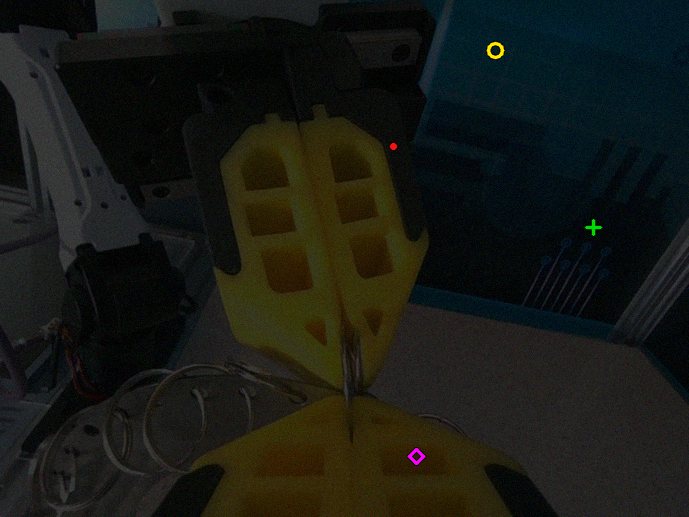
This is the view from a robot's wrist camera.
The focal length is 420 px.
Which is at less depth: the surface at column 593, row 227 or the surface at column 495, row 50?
The nearer one is the surface at column 495, row 50.
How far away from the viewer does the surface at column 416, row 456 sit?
Around 7.2 cm.
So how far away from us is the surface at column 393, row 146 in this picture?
10.4 cm.
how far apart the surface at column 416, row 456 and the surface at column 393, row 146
About 6.9 cm apart.
